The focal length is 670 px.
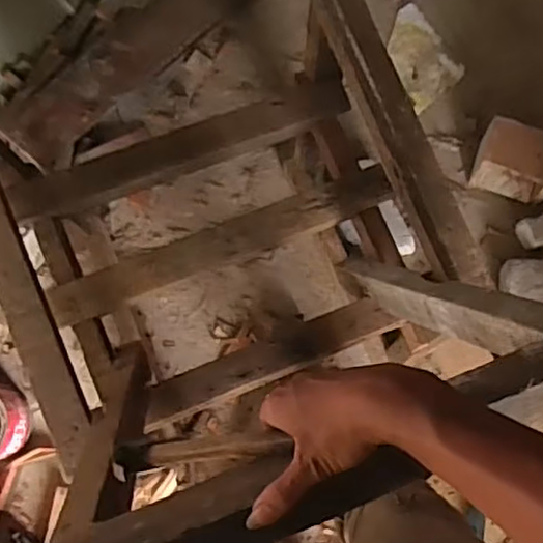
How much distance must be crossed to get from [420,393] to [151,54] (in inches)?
50.72

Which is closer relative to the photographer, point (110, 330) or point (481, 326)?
point (481, 326)

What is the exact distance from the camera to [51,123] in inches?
57.45

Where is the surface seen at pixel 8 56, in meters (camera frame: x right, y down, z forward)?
(-0.519, -0.414, 1.502)

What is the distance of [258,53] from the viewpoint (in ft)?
5.245

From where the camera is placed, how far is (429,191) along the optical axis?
2.888 feet

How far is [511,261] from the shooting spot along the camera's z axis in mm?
1364

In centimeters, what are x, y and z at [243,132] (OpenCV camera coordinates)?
(-3.9, -21.1, 111.9)

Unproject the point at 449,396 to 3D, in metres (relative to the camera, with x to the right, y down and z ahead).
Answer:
(0.106, 0.075, 0.380)

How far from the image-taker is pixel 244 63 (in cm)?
155.8

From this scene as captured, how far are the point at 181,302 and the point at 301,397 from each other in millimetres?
998

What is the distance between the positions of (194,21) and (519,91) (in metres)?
0.722

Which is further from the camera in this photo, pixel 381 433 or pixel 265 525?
pixel 265 525

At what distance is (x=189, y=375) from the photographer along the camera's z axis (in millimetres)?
1000

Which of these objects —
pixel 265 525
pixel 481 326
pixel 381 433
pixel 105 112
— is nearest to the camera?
pixel 381 433

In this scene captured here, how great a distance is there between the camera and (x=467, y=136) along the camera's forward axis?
1.490 metres

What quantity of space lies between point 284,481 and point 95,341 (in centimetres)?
67.4

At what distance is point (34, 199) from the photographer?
1.081m

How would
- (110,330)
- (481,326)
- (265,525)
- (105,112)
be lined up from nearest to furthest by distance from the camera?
(265,525) → (481,326) → (110,330) → (105,112)

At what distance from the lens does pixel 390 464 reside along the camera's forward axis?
48.4 centimetres

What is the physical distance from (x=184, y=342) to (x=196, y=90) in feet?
1.778

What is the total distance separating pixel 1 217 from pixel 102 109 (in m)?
0.640
